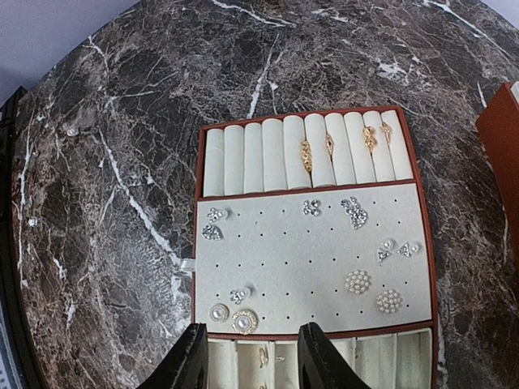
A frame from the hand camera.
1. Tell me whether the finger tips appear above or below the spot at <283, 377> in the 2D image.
Above
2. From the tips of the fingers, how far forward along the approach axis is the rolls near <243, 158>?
Around 127 millimetres
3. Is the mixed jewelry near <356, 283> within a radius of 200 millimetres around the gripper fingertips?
Yes
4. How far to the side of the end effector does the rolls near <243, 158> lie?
Left by 7 millimetres
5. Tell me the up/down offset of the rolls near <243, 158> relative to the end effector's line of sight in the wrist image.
Up by 26 millimetres
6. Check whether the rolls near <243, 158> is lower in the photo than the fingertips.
No
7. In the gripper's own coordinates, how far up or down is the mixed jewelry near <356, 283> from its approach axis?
Down by 21 millimetres
